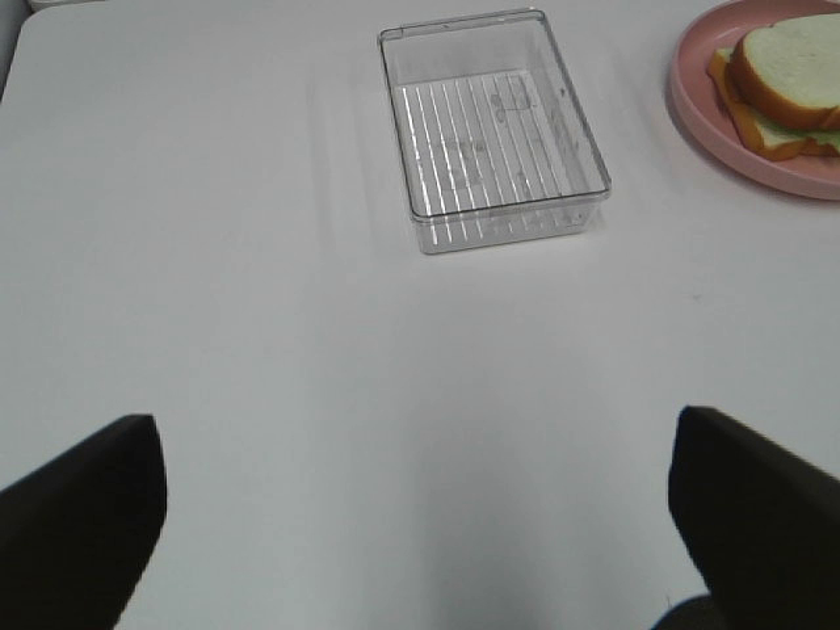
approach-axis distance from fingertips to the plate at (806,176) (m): 0.337
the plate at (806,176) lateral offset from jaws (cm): right 26.9
